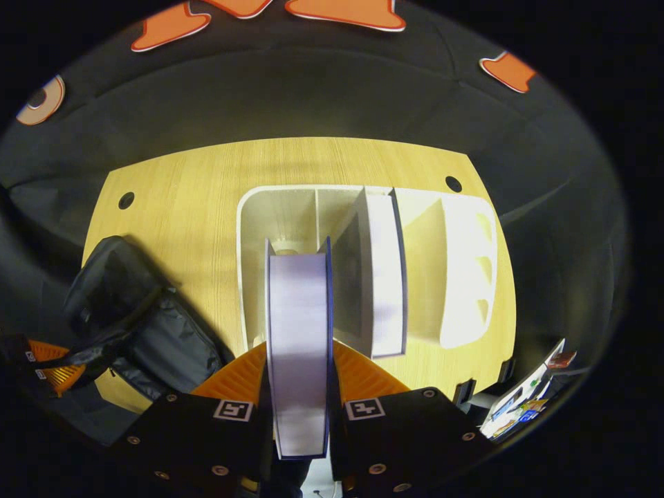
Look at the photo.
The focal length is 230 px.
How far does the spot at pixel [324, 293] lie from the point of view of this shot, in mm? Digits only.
117
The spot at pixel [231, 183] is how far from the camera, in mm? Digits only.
419
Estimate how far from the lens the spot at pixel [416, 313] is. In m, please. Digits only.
0.32
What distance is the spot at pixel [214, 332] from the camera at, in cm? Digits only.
33
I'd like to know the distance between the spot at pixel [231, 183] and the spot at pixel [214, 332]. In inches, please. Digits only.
14
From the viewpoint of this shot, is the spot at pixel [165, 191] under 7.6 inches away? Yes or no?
no
